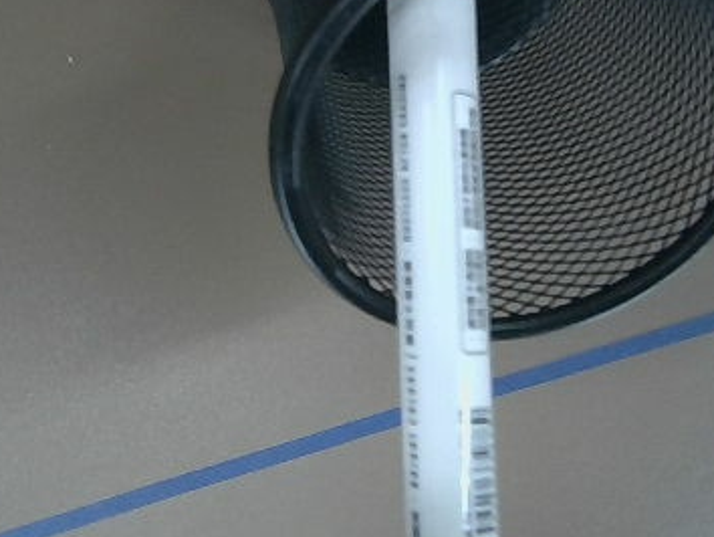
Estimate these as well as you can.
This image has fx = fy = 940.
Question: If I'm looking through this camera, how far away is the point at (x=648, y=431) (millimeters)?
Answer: 388 mm

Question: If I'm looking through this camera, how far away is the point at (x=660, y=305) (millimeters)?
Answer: 343 mm

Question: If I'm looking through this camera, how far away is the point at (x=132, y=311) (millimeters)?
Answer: 310 mm

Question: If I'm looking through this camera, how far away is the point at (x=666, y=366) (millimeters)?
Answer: 364 mm

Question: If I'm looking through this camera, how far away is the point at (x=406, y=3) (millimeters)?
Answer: 149 mm

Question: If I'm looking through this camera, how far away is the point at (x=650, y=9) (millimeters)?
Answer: 202 mm

